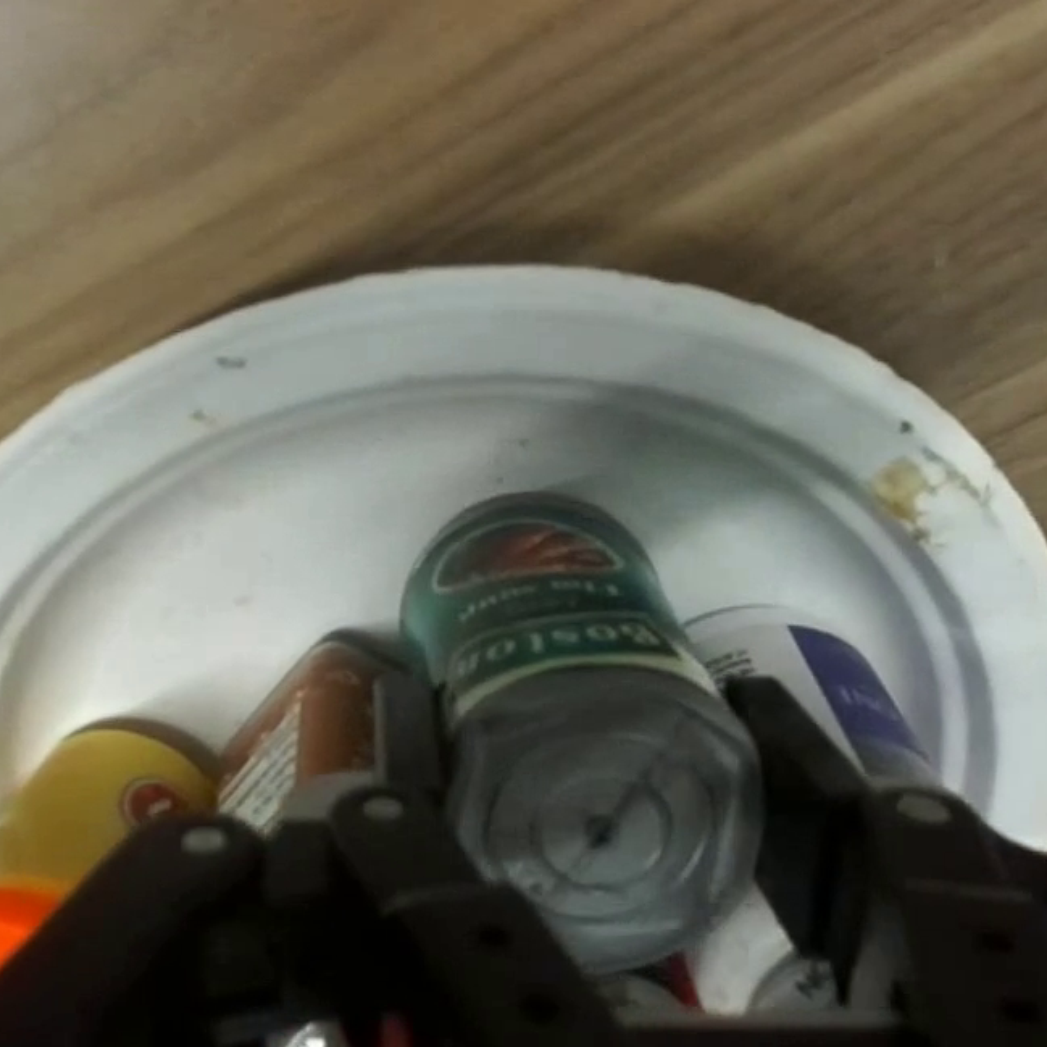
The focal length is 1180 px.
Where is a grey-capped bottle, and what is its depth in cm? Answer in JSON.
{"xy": [600, 788], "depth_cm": 15.2}
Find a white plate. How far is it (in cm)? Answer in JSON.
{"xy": [192, 521], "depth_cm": 20.0}
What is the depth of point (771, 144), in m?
0.17
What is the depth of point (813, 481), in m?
0.18
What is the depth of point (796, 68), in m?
0.16
